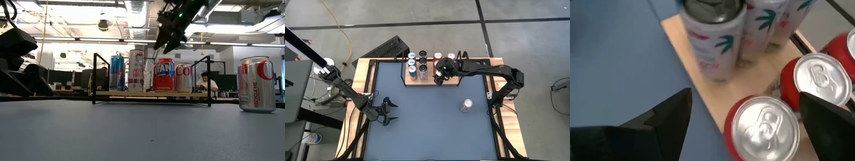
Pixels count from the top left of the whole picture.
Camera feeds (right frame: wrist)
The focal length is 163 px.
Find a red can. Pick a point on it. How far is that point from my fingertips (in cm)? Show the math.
Where the fingertips would meet: at (748, 99), depth: about 10.9 cm
Red can: at (763, 128), depth: about 13.2 cm
Ahead = object depth - fingertip depth = 13.2 - 10.9 = 2.3 cm
Right of the fingertips: about 1.5 cm
Down from the fingertips: about 2.7 cm
Straight-line distance = sqrt(ahead^2 + right^2 + down^2) = sqrt(2.3^2 + 1.5^2 + 2.7^2) = 3.9 cm
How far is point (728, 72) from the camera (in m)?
0.23
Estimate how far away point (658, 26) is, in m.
0.35
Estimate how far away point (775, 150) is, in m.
0.13
